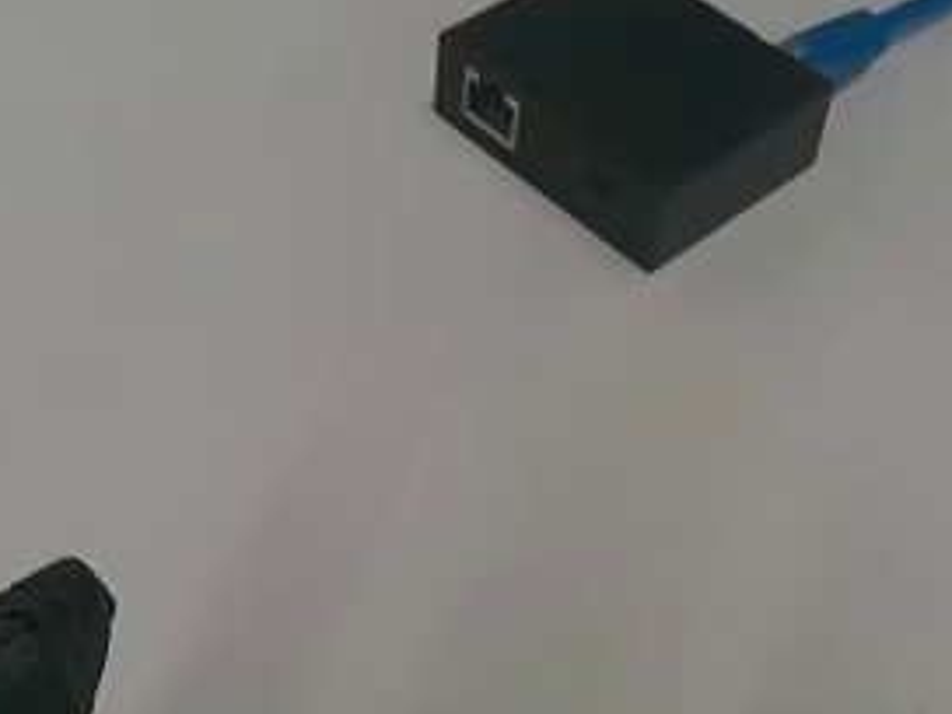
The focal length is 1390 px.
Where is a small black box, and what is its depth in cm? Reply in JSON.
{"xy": [603, 82], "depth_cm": 23.2}
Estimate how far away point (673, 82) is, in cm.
23.2
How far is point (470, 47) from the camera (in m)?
0.235
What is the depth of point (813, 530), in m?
0.200
